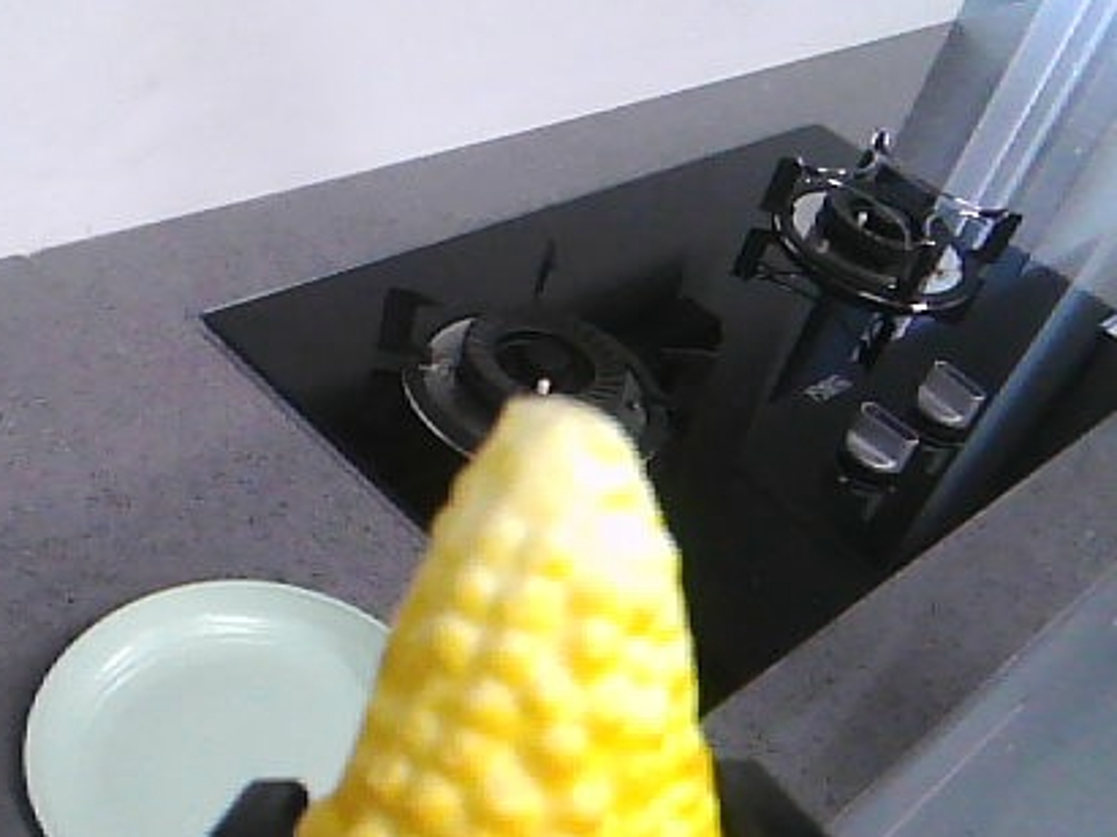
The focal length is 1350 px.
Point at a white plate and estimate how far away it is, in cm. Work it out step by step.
Position in the image: (207, 688)
Endpoints: (39, 817), (359, 611)
Size in pixels = √((359 − 39)² + (817 − 611)²) = 381 px
Physical size ≈ 18.4 cm
Distance from the camera = focal length × physical size / size in pixels = 1350 × 18.4 / 381 = 65.2 cm
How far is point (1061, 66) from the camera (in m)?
1.621
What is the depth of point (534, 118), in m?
1.175
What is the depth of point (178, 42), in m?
0.855
